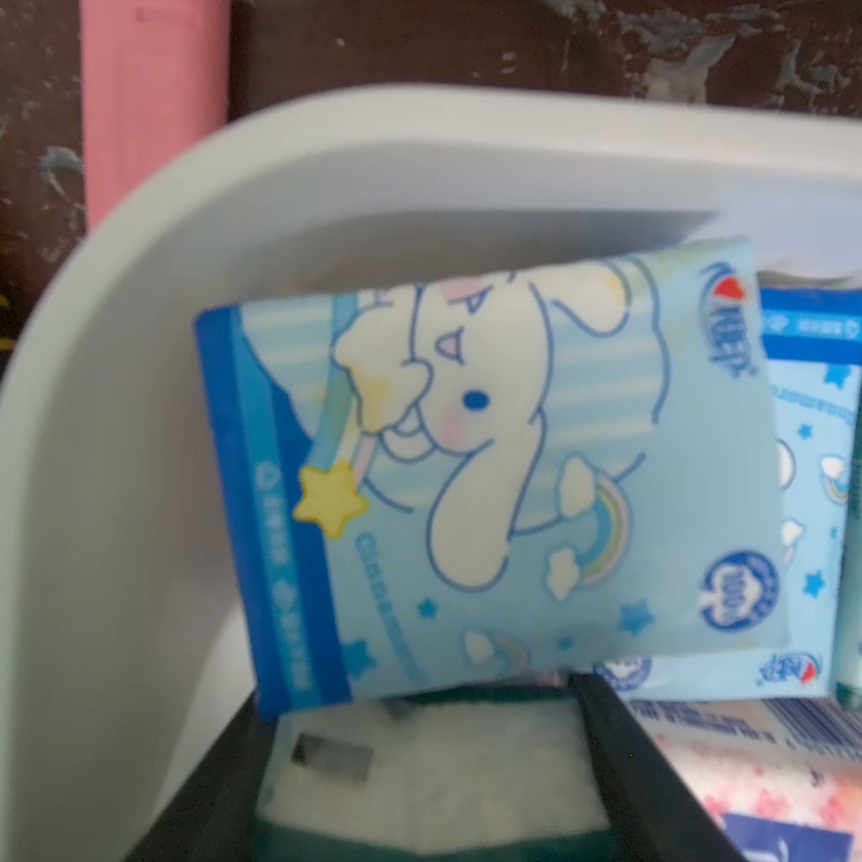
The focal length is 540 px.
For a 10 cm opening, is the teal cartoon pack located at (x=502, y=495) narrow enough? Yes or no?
yes
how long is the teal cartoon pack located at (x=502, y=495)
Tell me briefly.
I make the teal cartoon pack located at (x=502, y=495) about 7.0 cm.
